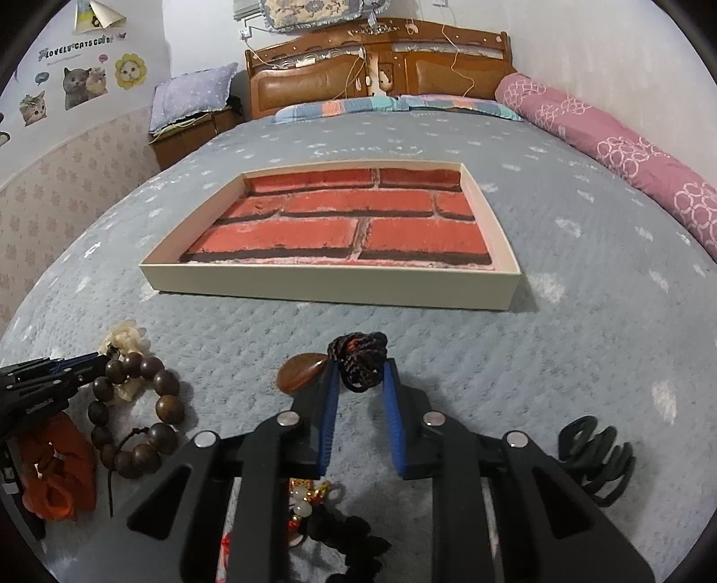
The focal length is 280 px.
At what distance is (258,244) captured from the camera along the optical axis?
269 millimetres

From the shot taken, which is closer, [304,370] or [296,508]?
[296,508]

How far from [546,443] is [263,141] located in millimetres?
1003

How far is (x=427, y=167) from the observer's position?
336 mm

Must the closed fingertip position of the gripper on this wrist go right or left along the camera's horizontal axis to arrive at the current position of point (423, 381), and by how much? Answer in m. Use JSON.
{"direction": "right", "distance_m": 0.035}

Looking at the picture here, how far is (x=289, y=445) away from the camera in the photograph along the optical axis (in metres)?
0.067

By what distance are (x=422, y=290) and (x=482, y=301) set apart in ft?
0.141

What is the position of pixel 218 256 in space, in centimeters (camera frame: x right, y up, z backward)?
(-14.7, 4.0, -26.1)

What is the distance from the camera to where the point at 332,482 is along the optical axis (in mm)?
111

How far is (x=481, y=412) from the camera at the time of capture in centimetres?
13.0

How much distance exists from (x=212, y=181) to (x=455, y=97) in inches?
53.00

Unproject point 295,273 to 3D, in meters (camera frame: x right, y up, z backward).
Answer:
(-0.043, 0.014, -0.183)

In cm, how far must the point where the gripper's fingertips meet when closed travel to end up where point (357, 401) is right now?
2.6

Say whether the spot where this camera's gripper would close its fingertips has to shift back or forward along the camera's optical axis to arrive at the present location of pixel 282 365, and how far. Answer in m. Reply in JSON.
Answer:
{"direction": "forward", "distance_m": 0.034}

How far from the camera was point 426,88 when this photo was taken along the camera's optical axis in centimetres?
129.6

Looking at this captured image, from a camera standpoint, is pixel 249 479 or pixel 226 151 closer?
pixel 249 479

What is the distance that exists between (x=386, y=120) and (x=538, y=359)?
0.987 metres

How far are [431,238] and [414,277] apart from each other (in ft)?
0.312

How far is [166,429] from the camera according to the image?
0.118 metres

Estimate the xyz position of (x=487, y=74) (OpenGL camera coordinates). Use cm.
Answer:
(78.9, 135.5, -116.3)

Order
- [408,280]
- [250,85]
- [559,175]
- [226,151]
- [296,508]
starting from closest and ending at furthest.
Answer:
[296,508] < [408,280] < [559,175] < [226,151] < [250,85]

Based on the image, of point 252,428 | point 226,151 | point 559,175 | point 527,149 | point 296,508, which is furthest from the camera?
point 226,151

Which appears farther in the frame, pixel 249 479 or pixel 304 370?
pixel 304 370

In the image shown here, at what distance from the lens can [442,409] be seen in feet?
0.444

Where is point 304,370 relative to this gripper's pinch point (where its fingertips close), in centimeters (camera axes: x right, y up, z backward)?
(-3.2, -0.5, -1.6)

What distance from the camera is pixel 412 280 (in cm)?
17.2

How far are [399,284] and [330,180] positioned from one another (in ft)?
0.840
